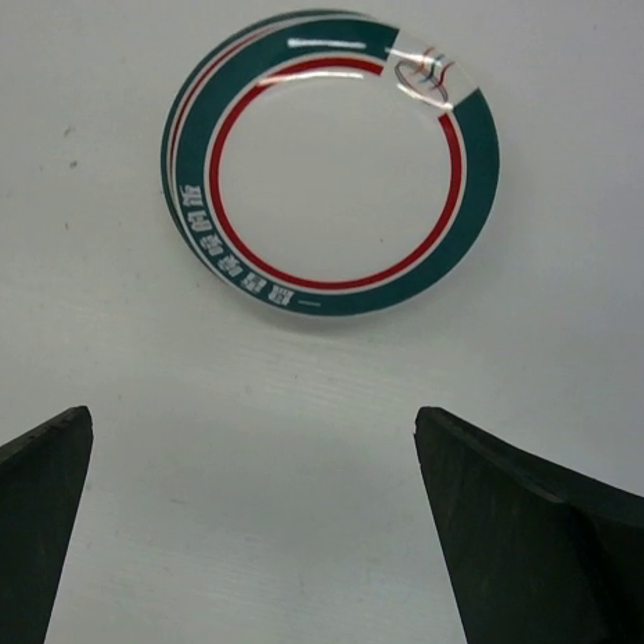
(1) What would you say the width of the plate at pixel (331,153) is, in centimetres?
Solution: 21.2 cm
